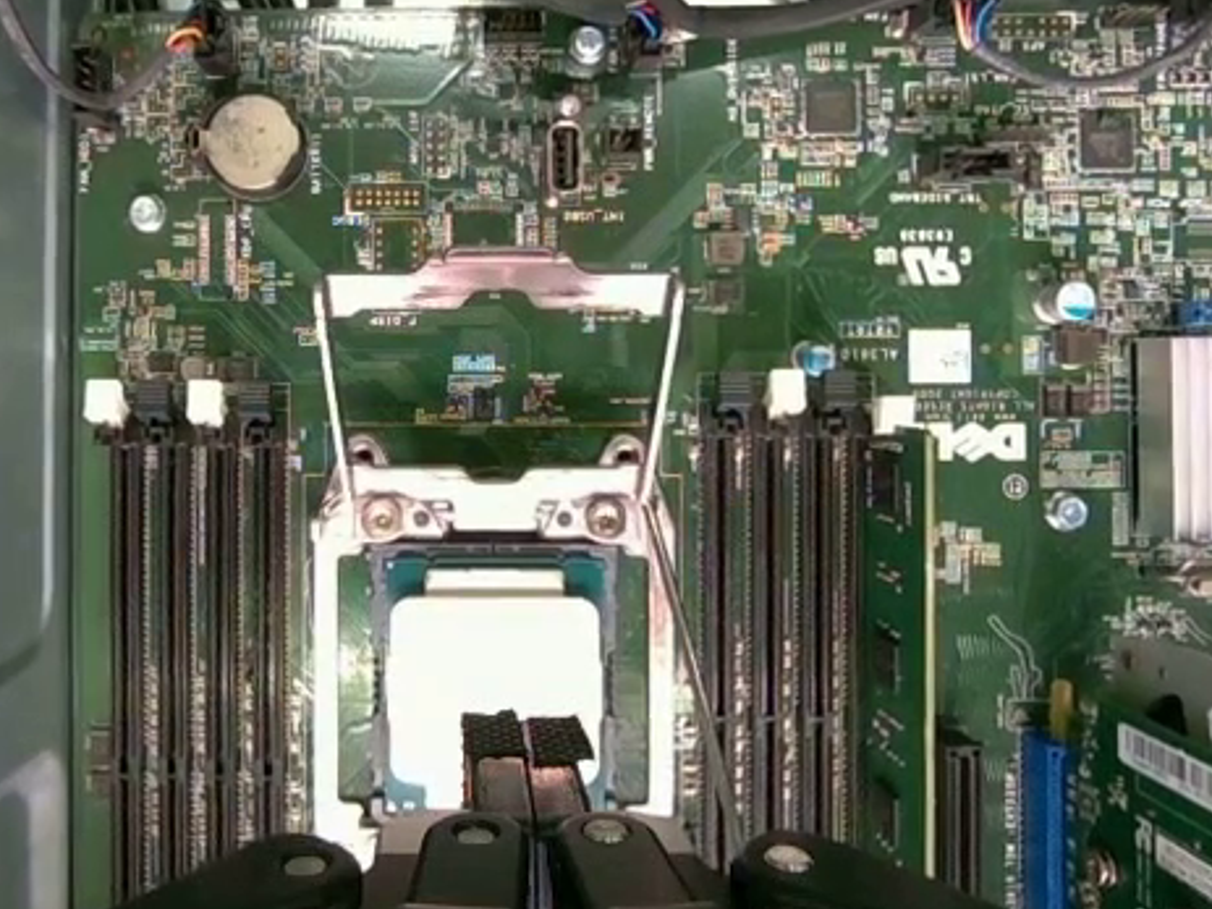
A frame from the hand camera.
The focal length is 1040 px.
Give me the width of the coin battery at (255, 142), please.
24 millimetres
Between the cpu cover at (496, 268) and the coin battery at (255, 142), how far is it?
57 millimetres
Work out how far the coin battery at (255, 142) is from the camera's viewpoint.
217 millimetres
